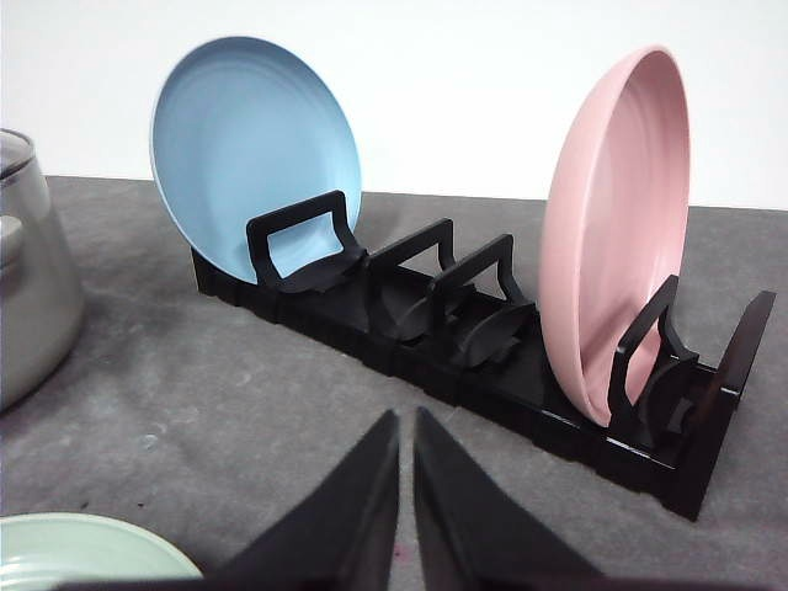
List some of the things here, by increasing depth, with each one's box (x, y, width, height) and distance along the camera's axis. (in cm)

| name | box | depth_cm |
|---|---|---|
| pale green plate | [0, 513, 201, 78] | 23.6 |
| gray metal pot | [0, 129, 85, 281] | 32.2 |
| pink plate | [539, 47, 151, 379] | 35.4 |
| black dish rack | [192, 191, 584, 329] | 40.9 |
| blue plate | [150, 37, 211, 246] | 46.0 |

